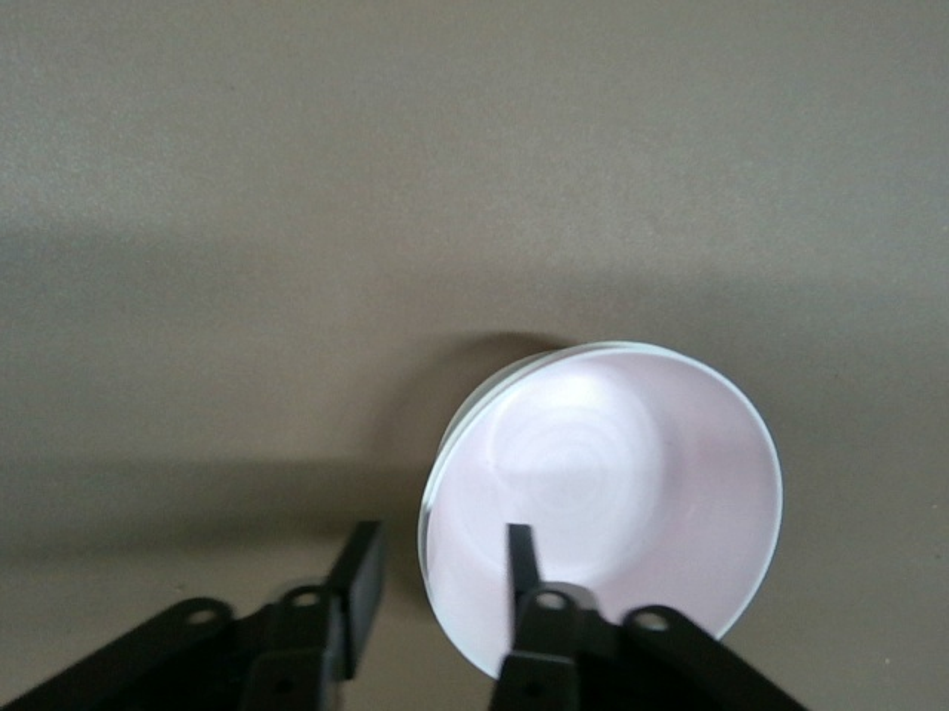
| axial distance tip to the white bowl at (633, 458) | 5.8cm |
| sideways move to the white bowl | 7.0cm to the right |
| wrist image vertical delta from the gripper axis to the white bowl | 2.0cm up |
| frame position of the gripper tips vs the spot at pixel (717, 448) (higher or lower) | lower |
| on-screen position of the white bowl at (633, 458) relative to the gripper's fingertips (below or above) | above |
